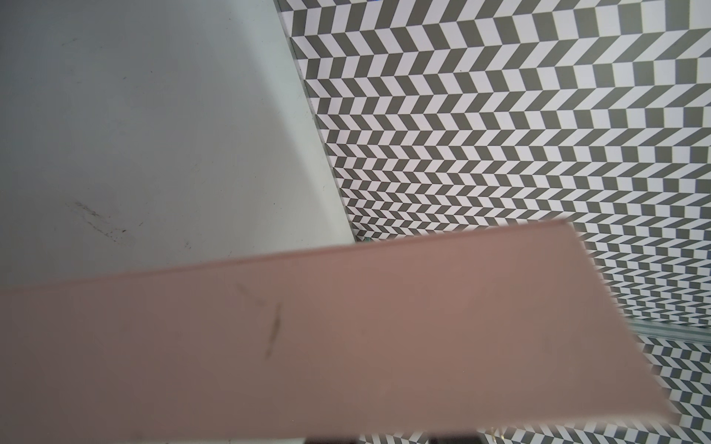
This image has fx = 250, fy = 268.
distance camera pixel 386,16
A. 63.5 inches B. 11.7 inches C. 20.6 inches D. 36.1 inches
B
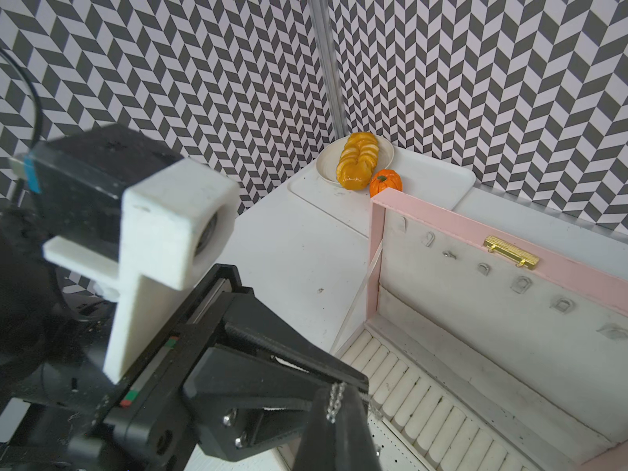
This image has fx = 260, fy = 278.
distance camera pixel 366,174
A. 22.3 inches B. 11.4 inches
A
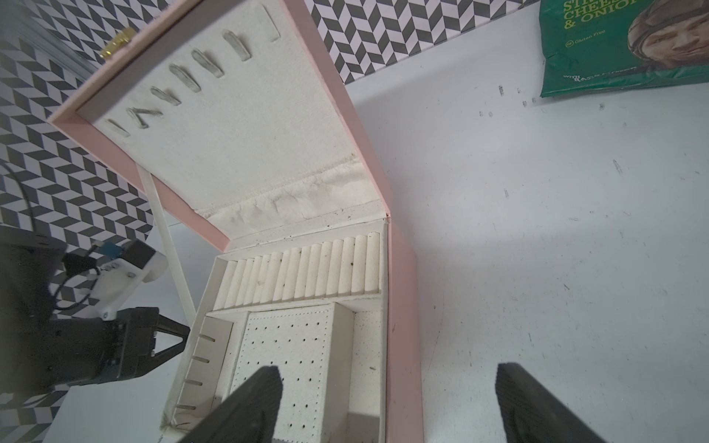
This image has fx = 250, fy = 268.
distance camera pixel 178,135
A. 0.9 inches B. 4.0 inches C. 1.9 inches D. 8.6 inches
D
